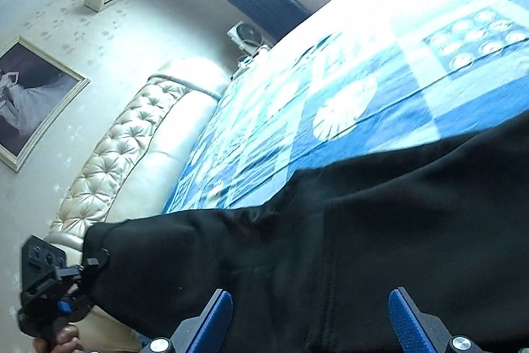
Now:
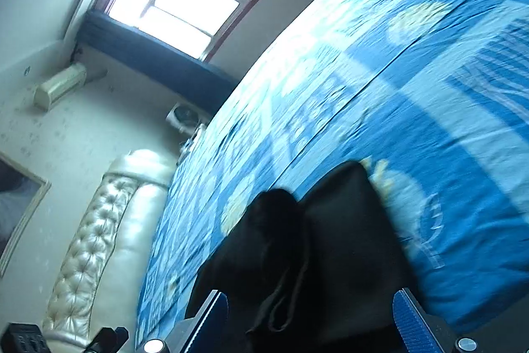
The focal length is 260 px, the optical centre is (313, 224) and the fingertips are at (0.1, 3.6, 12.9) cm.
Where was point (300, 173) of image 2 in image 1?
[470, 87]
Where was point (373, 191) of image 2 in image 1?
out of view
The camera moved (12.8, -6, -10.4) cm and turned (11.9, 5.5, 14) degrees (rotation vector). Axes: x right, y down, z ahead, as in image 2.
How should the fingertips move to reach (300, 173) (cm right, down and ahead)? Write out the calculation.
Same point in image 1: (470, 87)
Lens distortion: too large to triangulate
Depth: about 35.7 cm
Right of the camera = (x - centre x) * depth / focal length = (300 - 313) * 35.7 / 260 = -1.8 cm
Down from the camera = (y - centre y) * depth / focal length = (173 - 224) * 35.7 / 260 = -7.0 cm
Offset = (right, down, depth) - fingertips = (-1.8, -7.0, 35.7) - (0.1, 3.6, 12.9) = (-1.9, -10.6, 22.8) cm
Between the fingers? no
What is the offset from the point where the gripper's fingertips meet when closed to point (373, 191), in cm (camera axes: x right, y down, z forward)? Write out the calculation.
Same point in image 1: out of view, so can't triangulate
Depth: about 21.0 cm
Right of the camera: about 5.0 cm
Down from the camera: about -2.8 cm
Offset = (right, down, depth) - fingertips = (5.0, -2.8, 21.0) - (0.1, 3.6, 12.9) = (4.9, -6.4, 8.1) cm
Between the fingers? no
